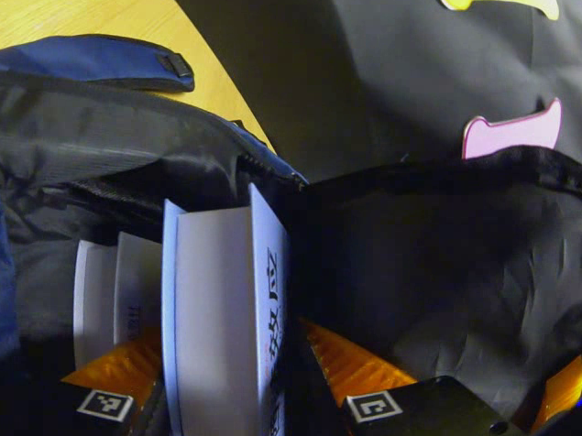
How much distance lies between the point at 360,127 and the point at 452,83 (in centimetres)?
17.9

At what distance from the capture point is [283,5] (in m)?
0.259

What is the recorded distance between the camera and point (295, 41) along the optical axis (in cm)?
31.1

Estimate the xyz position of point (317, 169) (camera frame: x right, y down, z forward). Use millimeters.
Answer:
(55, -108, 573)

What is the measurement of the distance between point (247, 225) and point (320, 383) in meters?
0.069

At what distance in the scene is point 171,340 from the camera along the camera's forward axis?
0.081 metres

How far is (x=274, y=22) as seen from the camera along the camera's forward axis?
0.283m

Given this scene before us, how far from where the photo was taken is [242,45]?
317mm

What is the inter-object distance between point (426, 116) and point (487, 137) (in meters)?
0.134

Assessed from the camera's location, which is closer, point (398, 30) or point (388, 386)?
point (388, 386)

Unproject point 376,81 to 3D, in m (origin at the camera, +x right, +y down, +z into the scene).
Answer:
(0.129, -0.216, 0.358)

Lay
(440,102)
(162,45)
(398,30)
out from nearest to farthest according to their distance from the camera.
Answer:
(162,45) → (398,30) → (440,102)

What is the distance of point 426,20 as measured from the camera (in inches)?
10.19

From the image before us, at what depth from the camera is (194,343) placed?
0.082 metres

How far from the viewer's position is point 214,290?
8.7cm

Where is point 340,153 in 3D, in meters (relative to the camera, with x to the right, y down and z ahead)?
(0.093, -0.133, 0.517)

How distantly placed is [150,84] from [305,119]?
11.66 inches

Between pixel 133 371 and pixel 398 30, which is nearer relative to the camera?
pixel 133 371

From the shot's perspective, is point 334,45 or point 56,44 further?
point 334,45

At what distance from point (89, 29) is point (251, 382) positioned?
10.31 inches

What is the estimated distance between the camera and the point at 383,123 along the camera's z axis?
1.422ft

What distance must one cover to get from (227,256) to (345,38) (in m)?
0.354

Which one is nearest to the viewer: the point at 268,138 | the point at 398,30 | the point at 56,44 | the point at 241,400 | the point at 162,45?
the point at 241,400
